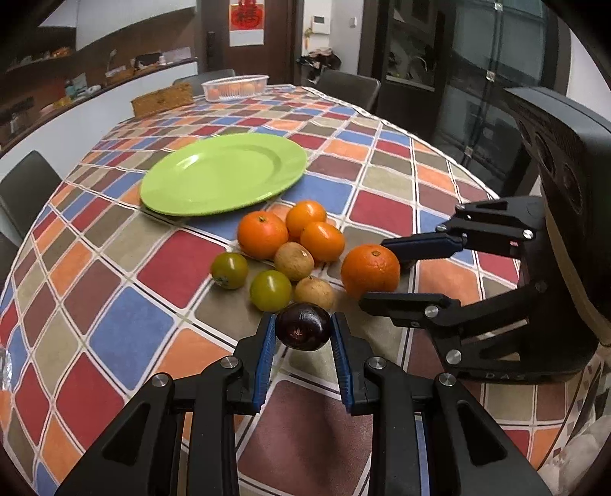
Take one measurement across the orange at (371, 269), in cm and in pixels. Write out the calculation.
True size ≈ 4.1 cm
Endpoints: (340, 276), (399, 263)
Size in pixels = sqrt((399 - 340)^2 + (276 - 263)^2) = 60 px
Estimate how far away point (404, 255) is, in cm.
15.6
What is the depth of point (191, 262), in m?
0.188
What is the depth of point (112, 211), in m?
0.239
